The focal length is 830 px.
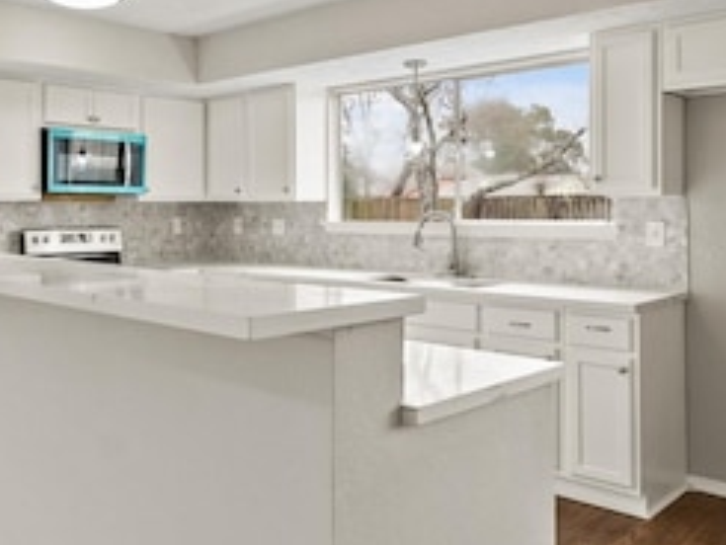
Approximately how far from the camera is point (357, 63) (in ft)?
15.6

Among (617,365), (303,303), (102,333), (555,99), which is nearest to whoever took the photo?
(303,303)

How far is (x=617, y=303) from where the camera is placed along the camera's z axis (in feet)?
13.0

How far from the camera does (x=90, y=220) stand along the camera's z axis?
214 inches

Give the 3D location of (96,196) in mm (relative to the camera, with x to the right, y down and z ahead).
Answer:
(-1791, -504, 5269)

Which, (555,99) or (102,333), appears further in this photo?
(555,99)

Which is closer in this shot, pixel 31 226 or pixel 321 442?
pixel 321 442

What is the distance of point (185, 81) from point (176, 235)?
1.36 m

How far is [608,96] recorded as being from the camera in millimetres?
4227

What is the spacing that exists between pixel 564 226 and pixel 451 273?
72 cm

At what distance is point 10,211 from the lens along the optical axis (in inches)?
194

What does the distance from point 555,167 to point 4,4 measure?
3.15 meters

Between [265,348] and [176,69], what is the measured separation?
385cm

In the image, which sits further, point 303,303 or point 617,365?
point 617,365

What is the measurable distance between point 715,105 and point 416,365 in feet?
8.96

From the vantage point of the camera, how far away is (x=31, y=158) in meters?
4.67

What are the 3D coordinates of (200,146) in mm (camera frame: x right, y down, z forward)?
(-1207, -924, 5871)

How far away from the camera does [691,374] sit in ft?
14.6

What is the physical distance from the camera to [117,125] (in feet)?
17.0

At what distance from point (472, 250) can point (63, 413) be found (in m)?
3.14

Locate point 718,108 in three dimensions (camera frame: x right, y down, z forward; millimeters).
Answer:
(1593, -793, 4238)

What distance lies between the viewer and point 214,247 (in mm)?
6394

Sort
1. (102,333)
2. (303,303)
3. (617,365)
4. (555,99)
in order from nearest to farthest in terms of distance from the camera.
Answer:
(303,303)
(102,333)
(617,365)
(555,99)
